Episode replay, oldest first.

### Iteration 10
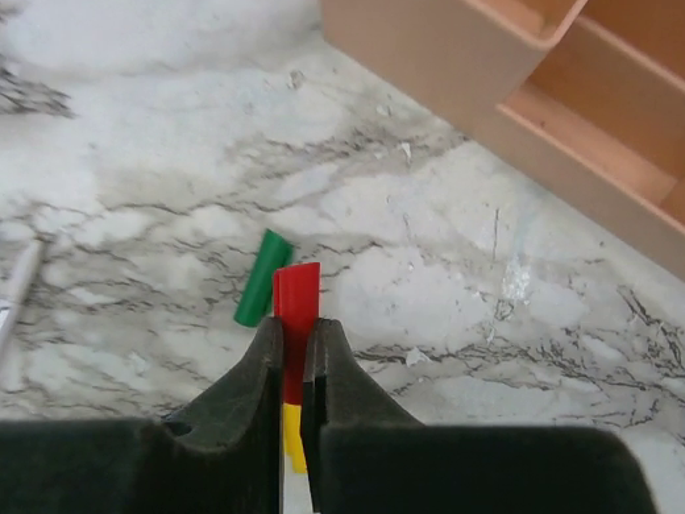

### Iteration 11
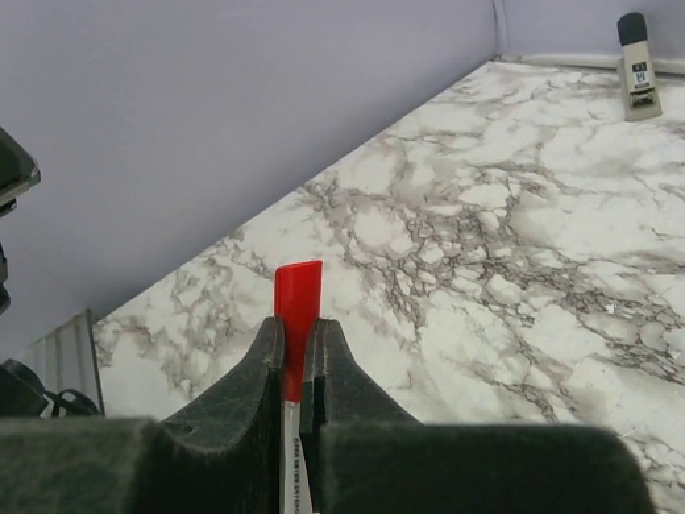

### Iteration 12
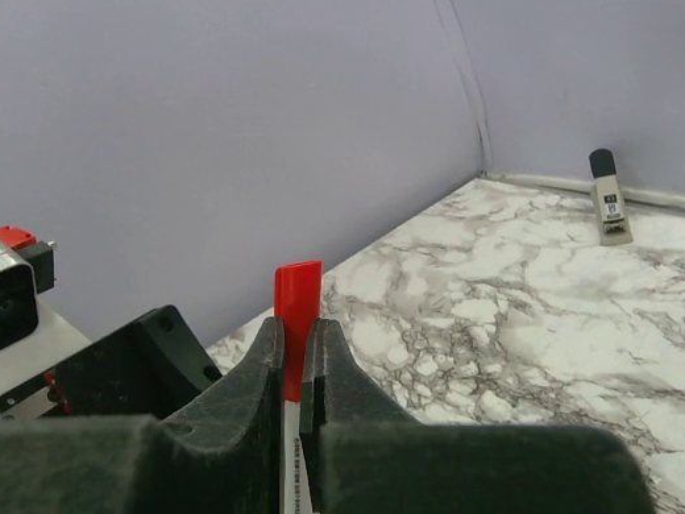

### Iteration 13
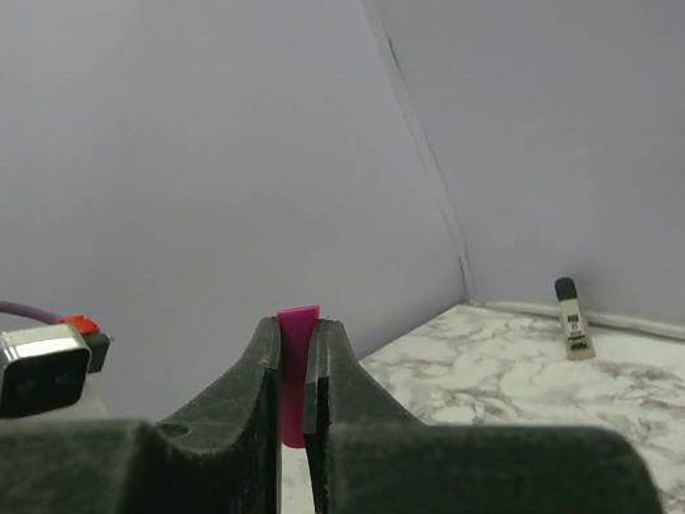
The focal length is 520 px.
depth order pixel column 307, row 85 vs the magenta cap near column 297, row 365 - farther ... pixel column 307, row 85
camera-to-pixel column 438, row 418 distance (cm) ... 64.0
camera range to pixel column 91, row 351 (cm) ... 27.5
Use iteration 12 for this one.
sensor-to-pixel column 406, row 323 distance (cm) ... 61.5
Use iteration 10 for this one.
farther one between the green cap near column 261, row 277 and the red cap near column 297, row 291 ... green cap
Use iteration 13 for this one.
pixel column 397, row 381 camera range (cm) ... 76.1
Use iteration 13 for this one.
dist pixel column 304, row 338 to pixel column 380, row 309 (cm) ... 79.7
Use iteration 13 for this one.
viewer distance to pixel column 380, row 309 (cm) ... 92.1
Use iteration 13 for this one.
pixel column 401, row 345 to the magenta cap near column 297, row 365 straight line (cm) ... 77.3
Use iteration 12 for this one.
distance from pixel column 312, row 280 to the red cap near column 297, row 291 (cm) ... 0.6
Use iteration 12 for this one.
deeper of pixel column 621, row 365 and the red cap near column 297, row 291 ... pixel column 621, row 365
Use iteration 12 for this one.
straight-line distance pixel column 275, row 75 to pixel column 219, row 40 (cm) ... 8.7
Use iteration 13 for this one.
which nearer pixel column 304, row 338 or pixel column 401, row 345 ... pixel column 304, row 338
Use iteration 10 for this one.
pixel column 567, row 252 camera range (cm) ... 22.6
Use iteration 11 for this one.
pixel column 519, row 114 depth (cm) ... 65.3
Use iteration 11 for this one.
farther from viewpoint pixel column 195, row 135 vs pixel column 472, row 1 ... pixel column 472, row 1
